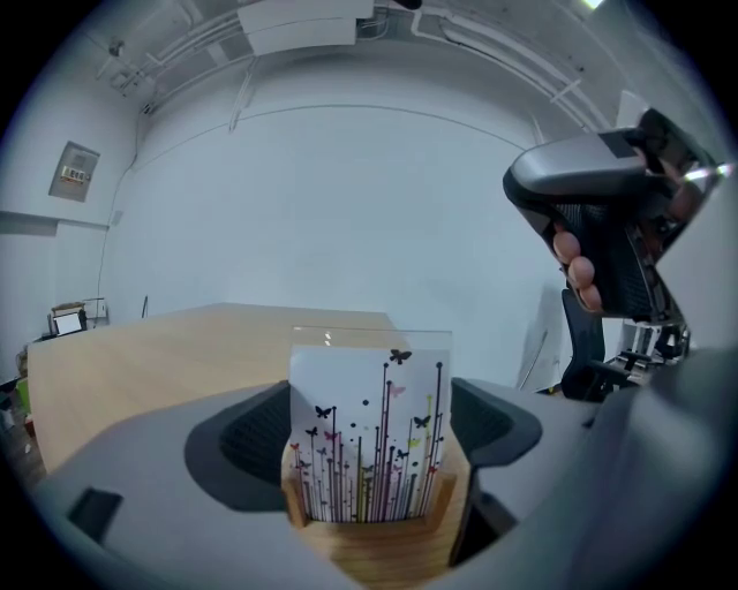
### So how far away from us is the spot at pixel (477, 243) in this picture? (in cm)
Roughly 92.7 centimeters

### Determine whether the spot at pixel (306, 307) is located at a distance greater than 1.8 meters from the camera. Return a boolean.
False

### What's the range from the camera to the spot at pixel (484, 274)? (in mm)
Roughly 950 millimeters

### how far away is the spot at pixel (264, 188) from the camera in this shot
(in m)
Roughly 0.828 meters

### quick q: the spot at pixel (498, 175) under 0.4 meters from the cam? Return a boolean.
False

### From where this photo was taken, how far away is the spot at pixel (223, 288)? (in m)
Roughly 0.874 meters

